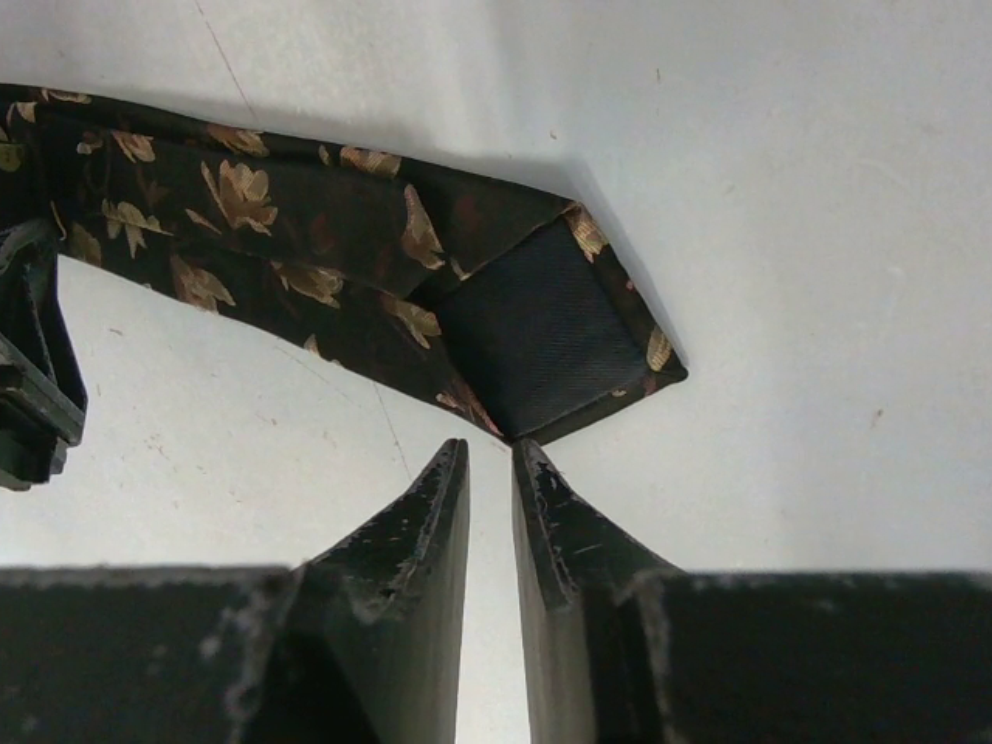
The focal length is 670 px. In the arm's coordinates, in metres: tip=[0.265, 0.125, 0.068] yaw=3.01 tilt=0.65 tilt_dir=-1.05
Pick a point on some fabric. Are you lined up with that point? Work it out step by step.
Fabric: pixel (433, 272)
Going straight down, the gripper lands at: (569, 368)
Gap right in the picture ≈ -0.039 m
Gap up in the picture ≈ 0.027 m
Picture right, in the arm's axes = (cos(yaw), sin(yaw)) = (cos(3.01), sin(3.01)) = (-0.991, 0.131)
Picture up, in the arm's axes = (-sin(yaw), cos(yaw)) = (-0.131, -0.991)
Move = gap right · picture right + gap up · picture up = -0.039 · (-0.991, 0.131) + 0.027 · (-0.131, -0.991) = (0.035, -0.032) m
Goal = tip + move = (0.265, 0.125) + (0.035, -0.032) = (0.300, 0.093) m
Length of the move = √(0.035² + (-0.032)²) = 0.047 m
Lined up (within 0.02 m)? 0.047 ≥ 0.02, so no
